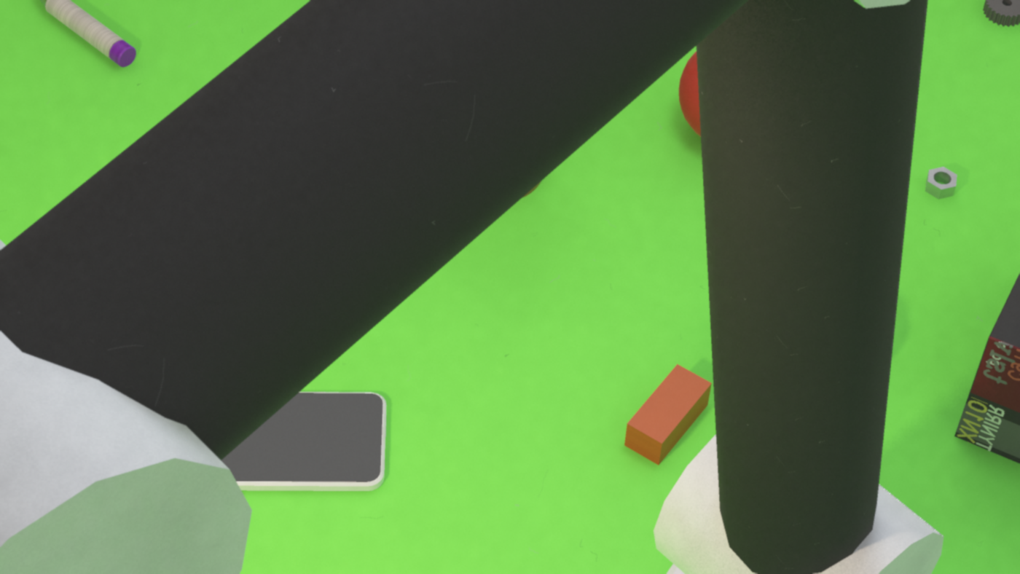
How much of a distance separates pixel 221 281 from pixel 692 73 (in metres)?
0.887

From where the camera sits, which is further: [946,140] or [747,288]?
[946,140]

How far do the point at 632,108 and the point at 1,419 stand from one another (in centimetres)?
97.6

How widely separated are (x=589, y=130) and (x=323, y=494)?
66.7 centimetres

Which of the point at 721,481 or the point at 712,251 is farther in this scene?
the point at 721,481

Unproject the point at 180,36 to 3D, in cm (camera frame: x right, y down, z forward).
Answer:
(-24.0, -18.3, 141.9)

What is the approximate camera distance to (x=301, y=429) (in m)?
1.183

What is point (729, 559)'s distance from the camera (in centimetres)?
98.4

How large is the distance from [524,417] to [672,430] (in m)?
0.095

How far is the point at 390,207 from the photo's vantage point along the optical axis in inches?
19.30

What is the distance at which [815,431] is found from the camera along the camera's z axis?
836 mm

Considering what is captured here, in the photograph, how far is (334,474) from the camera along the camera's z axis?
1.163m

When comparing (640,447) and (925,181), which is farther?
(925,181)

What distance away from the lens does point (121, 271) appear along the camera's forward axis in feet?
1.540

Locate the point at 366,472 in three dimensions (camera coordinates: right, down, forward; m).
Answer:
(-0.086, 0.111, 1.164)

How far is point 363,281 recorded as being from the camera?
49.4 centimetres

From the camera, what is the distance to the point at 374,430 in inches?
46.64
